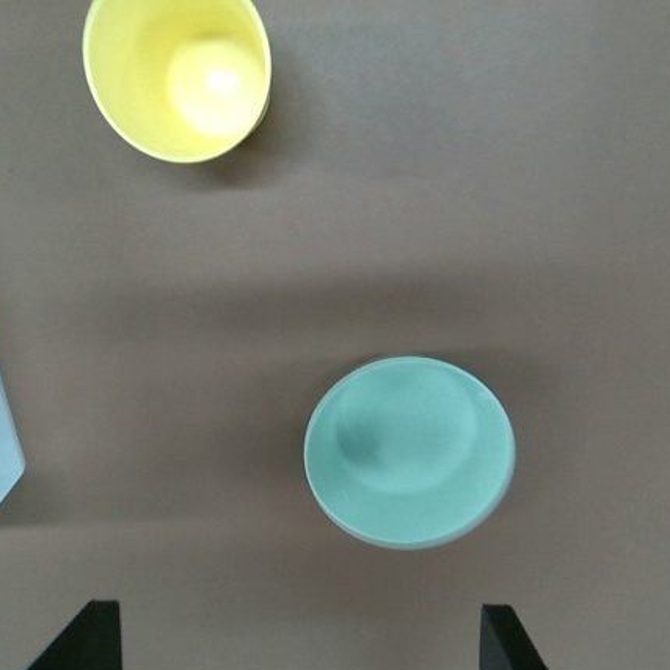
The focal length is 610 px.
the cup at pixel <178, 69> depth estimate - 31.0 centimetres
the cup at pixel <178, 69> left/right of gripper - left
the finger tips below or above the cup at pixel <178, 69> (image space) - below
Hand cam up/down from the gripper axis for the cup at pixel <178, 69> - up
